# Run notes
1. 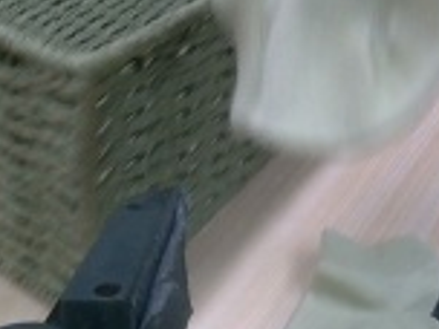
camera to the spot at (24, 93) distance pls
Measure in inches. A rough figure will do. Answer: 8 inches
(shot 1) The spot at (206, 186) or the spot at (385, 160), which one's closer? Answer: The spot at (206, 186)
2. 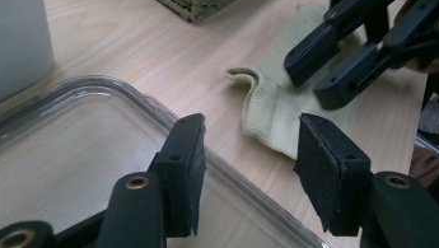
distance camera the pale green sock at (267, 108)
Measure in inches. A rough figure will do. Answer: 7 inches
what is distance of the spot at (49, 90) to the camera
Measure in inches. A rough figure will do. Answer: 6 inches
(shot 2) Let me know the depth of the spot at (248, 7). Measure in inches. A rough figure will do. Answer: 10 inches
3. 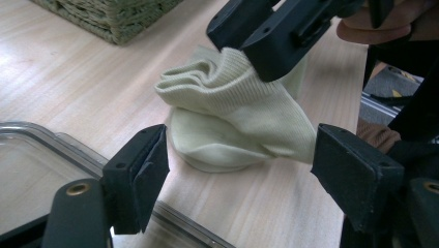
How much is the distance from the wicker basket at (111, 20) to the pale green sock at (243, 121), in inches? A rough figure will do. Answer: 5 inches
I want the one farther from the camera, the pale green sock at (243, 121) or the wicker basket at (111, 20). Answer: The wicker basket
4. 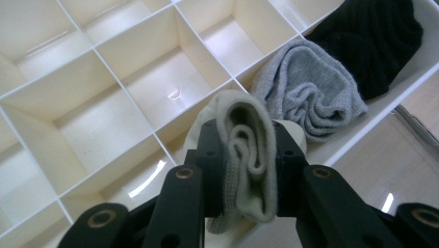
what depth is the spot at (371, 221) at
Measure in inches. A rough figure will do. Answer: 2 inches
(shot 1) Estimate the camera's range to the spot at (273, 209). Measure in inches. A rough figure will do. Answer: 12 inches
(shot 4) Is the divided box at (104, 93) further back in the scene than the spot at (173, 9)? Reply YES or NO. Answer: YES
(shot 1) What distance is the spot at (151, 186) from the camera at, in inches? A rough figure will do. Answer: 9 inches
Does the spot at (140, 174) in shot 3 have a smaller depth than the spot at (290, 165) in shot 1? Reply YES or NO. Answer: YES
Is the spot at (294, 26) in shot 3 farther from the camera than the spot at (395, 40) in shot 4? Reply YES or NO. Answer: NO
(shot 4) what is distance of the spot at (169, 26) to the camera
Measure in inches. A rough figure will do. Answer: 6 inches
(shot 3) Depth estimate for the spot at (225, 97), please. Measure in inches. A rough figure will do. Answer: 4 inches
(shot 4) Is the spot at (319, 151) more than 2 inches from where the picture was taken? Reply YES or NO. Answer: YES
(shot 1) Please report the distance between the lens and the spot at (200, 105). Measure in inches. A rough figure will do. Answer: 10 inches
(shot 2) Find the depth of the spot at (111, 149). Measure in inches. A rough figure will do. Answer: 6 inches
